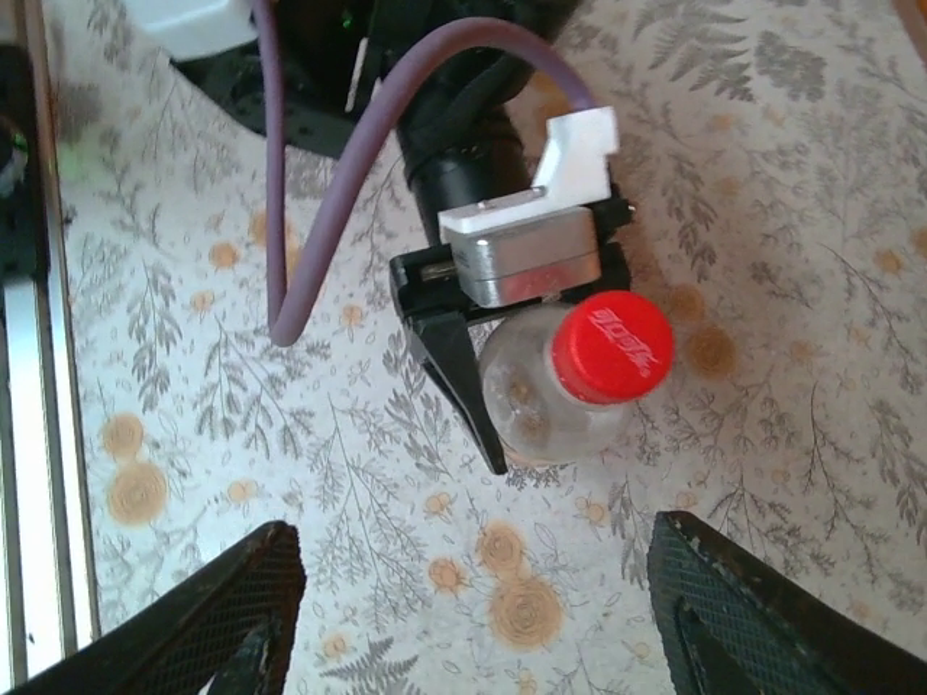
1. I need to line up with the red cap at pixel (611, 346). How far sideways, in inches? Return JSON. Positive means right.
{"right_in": 1.4}
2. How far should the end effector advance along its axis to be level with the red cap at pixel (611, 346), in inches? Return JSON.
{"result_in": 2.3}
